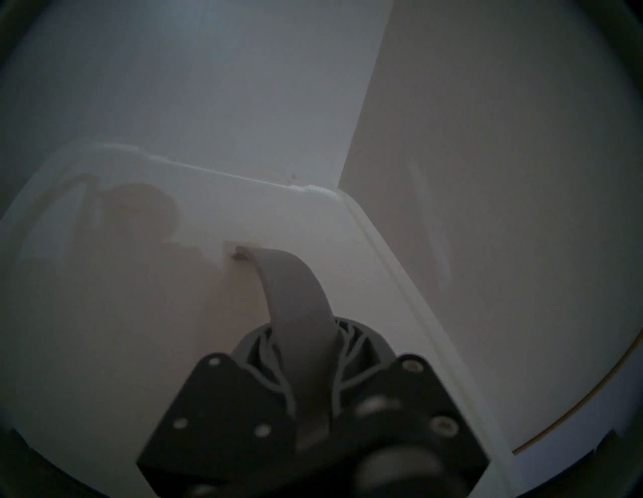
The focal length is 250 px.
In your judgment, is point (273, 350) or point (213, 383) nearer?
point (213, 383)

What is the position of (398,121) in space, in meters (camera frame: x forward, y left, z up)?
(0.389, -0.135, 0.207)

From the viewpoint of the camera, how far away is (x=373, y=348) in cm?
9.1

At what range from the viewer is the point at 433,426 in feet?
0.171

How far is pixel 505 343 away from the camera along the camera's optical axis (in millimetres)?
279

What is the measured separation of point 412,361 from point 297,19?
1.438 ft

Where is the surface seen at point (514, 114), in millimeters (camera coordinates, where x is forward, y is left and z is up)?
(244, -232, 156)

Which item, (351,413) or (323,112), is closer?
(351,413)

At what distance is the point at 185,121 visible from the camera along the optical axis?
0.324 m

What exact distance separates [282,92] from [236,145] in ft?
0.361

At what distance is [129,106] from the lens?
27.6 cm

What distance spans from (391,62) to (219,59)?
28.2 centimetres

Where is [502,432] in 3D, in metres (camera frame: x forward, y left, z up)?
(0.271, -0.259, -0.262)

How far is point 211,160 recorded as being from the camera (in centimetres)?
37.5

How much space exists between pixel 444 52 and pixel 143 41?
16.03 inches

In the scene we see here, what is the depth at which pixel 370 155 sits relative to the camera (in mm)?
451

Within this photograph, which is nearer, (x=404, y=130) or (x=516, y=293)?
(x=516, y=293)

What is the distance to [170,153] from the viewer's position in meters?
0.339

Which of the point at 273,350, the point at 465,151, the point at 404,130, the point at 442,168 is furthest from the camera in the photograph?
the point at 404,130

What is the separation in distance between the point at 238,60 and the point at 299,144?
0.539ft

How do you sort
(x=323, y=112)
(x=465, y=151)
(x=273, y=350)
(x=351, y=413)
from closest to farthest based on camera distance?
(x=351, y=413) → (x=273, y=350) → (x=465, y=151) → (x=323, y=112)

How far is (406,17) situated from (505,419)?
0.636 metres

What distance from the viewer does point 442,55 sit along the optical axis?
305 millimetres
